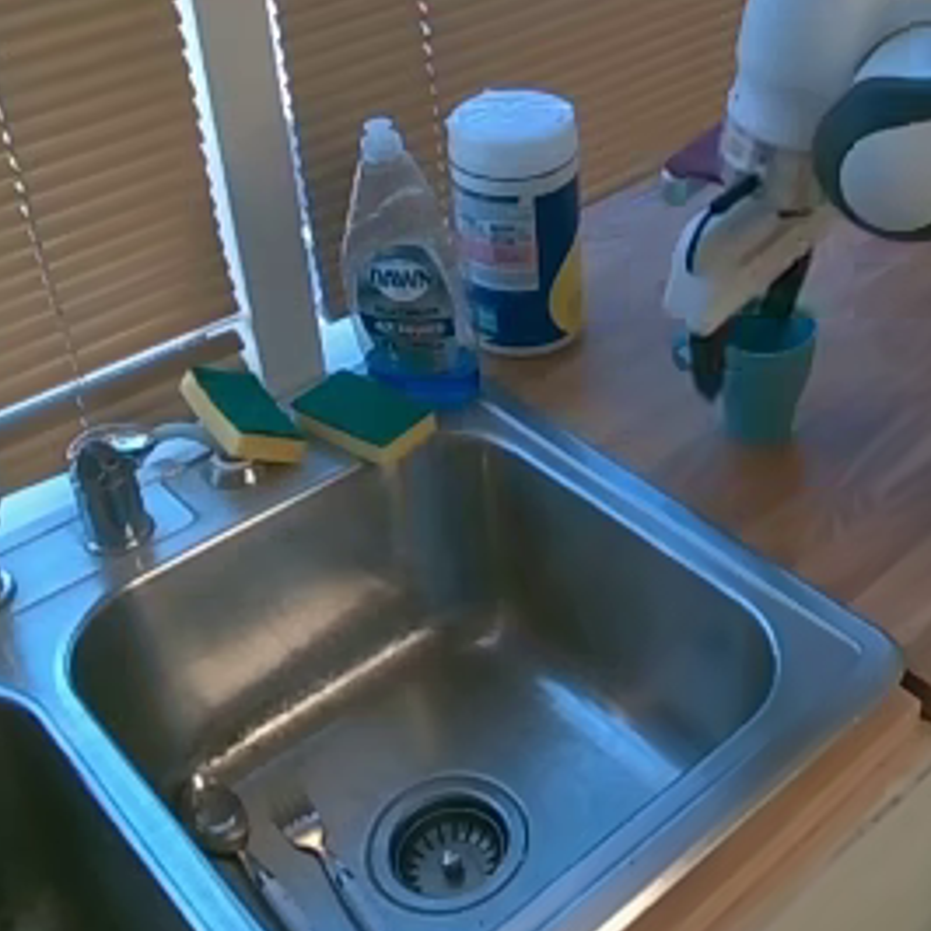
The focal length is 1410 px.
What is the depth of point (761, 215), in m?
0.917
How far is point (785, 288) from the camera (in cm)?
105.1
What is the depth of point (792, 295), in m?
1.053
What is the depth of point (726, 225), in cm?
90.1
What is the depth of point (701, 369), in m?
1.010
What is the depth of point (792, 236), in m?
0.975
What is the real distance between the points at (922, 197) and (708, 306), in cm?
19.0
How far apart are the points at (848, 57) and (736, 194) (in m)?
0.114
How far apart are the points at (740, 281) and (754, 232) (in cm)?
3.9
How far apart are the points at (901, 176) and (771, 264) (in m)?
0.213
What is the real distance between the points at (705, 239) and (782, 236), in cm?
8.7
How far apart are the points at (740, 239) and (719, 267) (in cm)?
2.3
